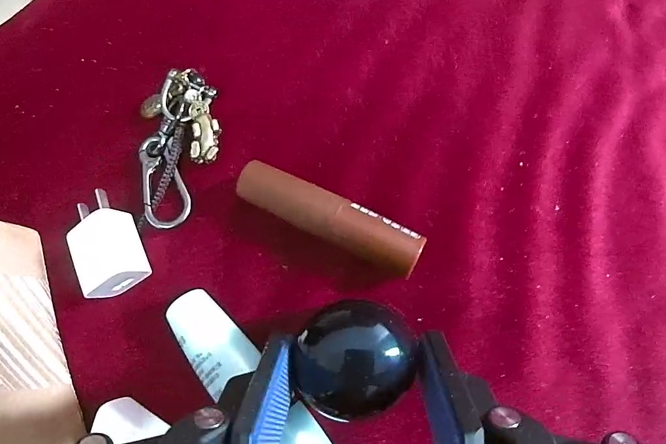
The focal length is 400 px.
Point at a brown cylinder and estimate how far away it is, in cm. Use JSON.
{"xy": [332, 219], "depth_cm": 14.1}
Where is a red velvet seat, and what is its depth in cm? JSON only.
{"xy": [561, 111], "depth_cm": 16.2}
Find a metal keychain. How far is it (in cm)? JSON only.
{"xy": [179, 131], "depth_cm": 16.3}
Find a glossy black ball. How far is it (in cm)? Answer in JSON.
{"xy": [355, 366], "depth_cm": 10.8}
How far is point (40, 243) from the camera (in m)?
0.156
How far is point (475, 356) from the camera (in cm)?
14.1
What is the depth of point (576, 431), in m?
0.129
